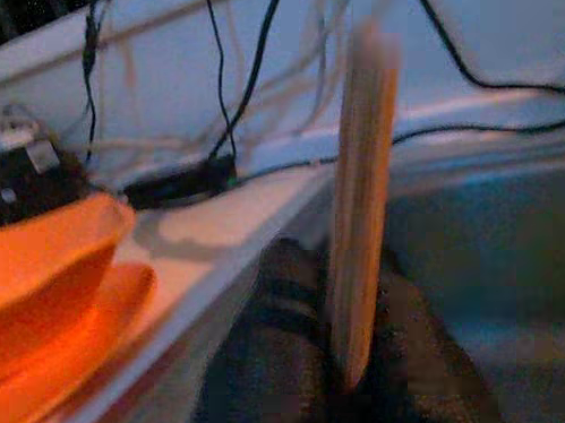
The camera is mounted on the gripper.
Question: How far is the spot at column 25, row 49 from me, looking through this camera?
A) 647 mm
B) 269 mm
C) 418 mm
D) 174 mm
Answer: A) 647 mm

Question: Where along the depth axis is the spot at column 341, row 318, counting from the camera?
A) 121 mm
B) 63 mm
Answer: B) 63 mm

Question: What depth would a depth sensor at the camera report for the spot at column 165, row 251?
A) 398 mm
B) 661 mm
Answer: A) 398 mm

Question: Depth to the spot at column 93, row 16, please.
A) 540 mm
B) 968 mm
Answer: A) 540 mm

